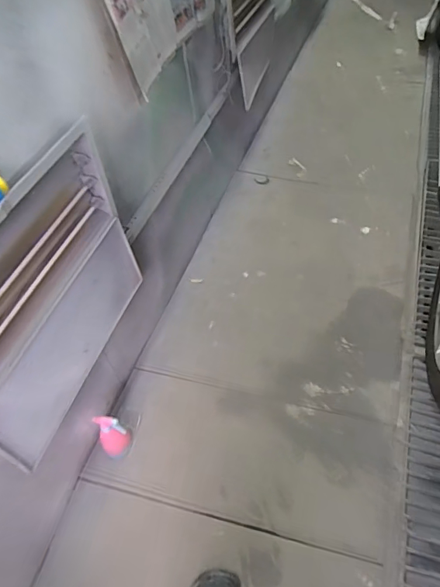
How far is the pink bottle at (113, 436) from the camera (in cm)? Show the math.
Edges: (103, 415), (117, 457)
True size: about 13.3 cm
Apparent size = sqrt((117 - 103)^2 + (457 - 415)^2) = 44 px
Focal length: about 450 px
Depth = focal length * true size / apparent size = 450 * 13.3 / 44 = 136.0 cm
